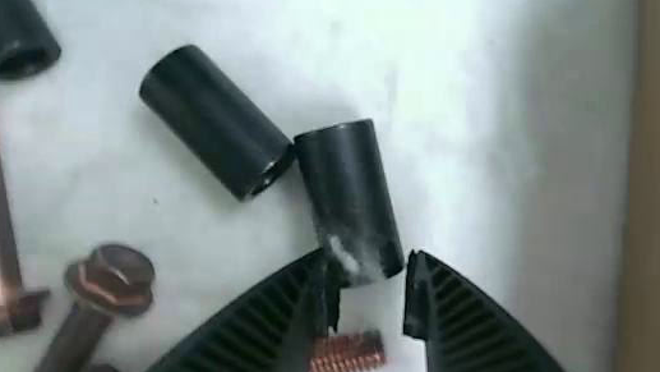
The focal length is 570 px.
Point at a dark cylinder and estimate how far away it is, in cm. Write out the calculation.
Location: (340, 156)
Opposite edges: (332, 127), (370, 281)
Size in pixels = sqrt((370 - 332)^2 + (281 - 127)^2) = 159 px
Physical size: about 4.0 cm
Depth = focal length * physical size / size in pixels = 570 * 4.0 / 159 = 14.3 cm
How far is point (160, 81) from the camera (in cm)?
14.3
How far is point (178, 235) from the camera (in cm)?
16.3
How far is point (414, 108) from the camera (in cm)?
16.7
